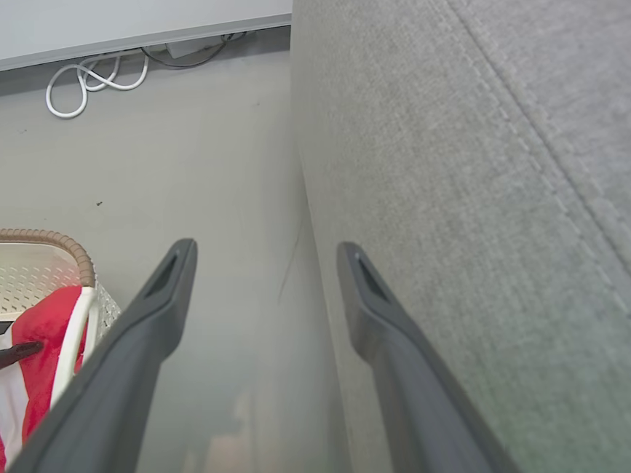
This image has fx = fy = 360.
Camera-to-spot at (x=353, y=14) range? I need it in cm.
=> 19.2 cm
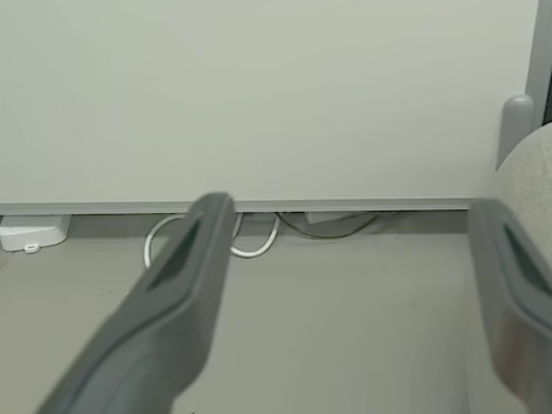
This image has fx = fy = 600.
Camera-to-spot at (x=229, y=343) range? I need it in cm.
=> 75.3 cm
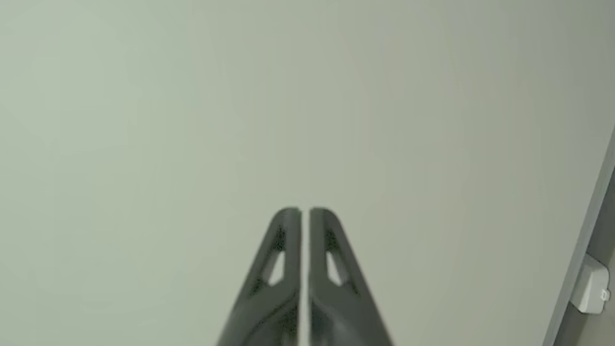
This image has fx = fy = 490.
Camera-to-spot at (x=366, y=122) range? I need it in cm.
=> 72.6 cm
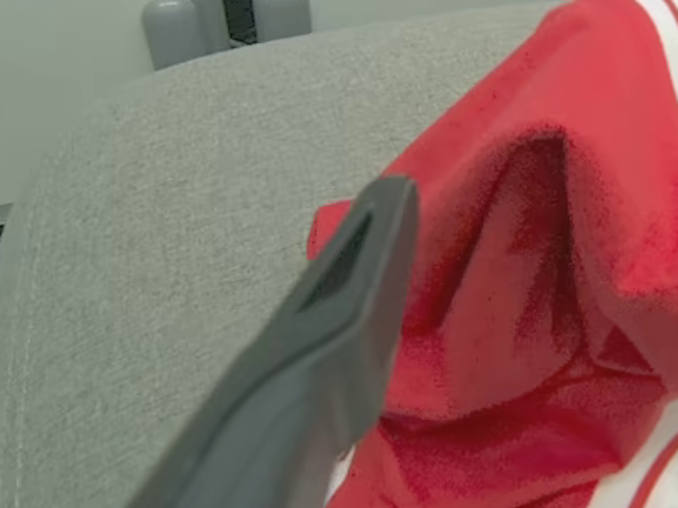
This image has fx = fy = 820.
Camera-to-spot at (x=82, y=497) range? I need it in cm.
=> 24.7 cm
